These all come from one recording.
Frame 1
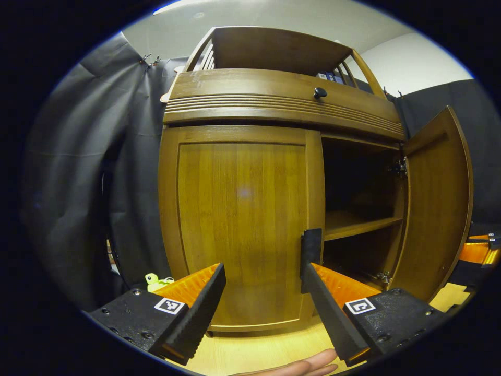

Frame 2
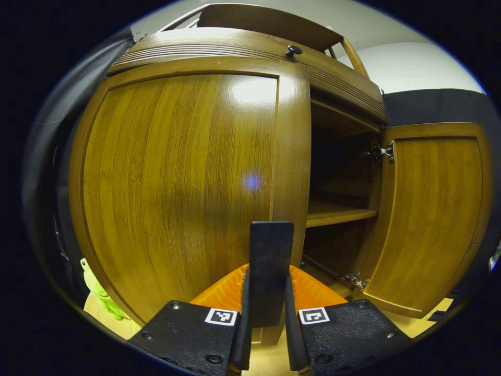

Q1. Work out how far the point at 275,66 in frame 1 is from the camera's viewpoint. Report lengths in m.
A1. 0.574 metres.

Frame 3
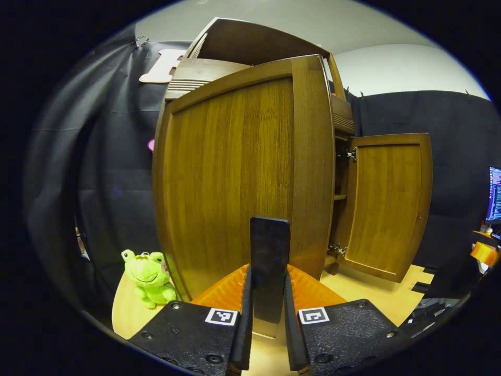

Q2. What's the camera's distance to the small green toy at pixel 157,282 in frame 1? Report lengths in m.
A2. The small green toy at pixel 157,282 in frame 1 sits about 0.338 metres away.

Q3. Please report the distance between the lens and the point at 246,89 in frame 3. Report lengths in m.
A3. Its depth is about 0.151 metres.

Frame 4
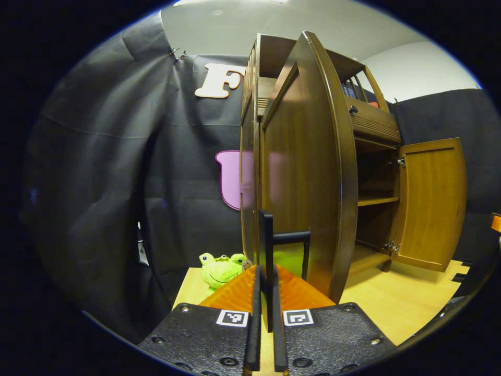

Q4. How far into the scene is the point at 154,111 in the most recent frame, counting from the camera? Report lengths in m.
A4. Depth: 0.498 metres.

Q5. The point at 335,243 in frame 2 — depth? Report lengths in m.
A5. 0.430 metres.

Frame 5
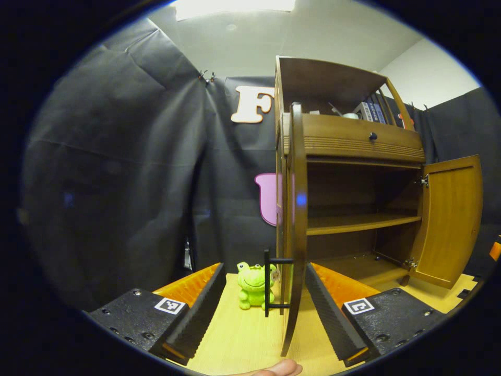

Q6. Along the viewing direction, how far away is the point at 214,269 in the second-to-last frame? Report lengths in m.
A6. It's 0.392 metres away.

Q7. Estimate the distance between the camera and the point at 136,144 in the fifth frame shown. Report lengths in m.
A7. Looks like 0.413 metres.

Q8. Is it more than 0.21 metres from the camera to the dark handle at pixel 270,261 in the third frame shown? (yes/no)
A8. no

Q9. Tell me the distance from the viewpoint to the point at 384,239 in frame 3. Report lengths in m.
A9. Depth: 0.346 metres.

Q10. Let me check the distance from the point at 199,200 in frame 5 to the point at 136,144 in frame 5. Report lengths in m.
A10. Just about 0.401 metres.

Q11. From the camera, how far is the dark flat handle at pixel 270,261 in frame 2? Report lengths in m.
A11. 0.122 metres.

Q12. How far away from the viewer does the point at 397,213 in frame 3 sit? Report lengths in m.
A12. It's 0.317 metres away.

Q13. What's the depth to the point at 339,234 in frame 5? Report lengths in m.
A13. The point at 339,234 in frame 5 sits about 0.717 metres away.

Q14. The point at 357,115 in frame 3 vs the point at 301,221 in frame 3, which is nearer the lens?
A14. The point at 301,221 in frame 3 is in front.

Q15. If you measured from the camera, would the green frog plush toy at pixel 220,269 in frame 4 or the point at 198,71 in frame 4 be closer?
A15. I'd say the green frog plush toy at pixel 220,269 in frame 4.

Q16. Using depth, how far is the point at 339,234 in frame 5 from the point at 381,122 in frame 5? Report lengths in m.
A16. Roughly 0.690 metres.

